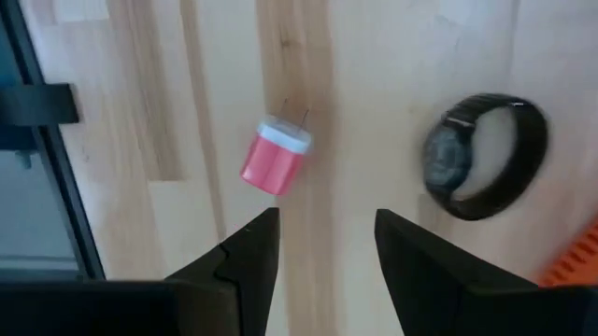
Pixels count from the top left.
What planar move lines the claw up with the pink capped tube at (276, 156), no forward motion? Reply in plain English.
The offset is 0.022 meters to the left and 0.006 meters up.

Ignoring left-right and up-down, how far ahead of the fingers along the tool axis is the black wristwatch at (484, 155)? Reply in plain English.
0.070 meters or so.

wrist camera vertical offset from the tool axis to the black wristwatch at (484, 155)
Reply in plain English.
Offset is 0.002 meters up.

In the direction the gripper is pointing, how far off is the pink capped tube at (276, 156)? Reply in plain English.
Close to 0.055 meters.

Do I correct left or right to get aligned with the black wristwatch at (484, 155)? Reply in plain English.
Right!

